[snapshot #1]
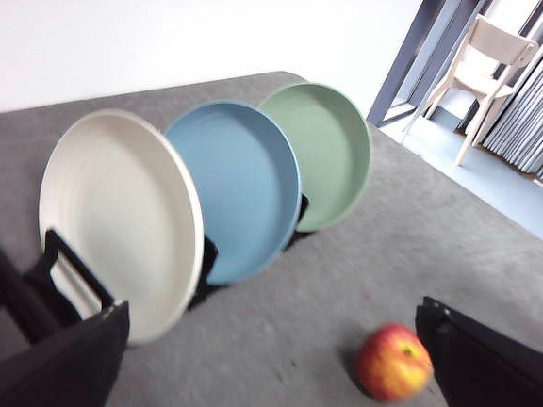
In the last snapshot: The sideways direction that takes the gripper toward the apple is right.
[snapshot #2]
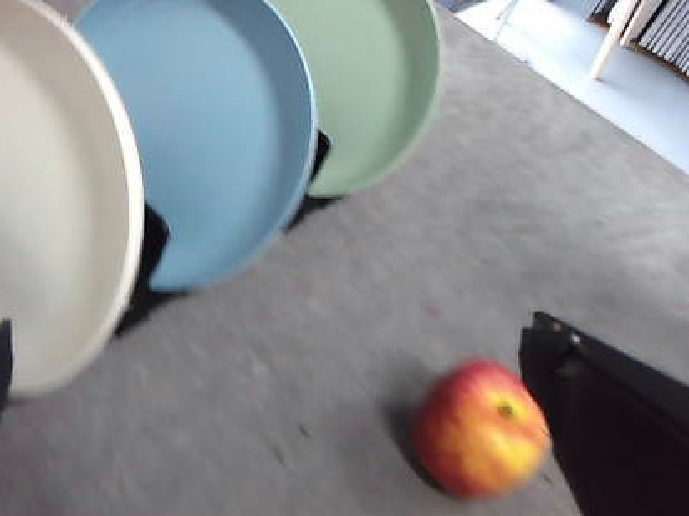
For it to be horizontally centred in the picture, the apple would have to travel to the left.
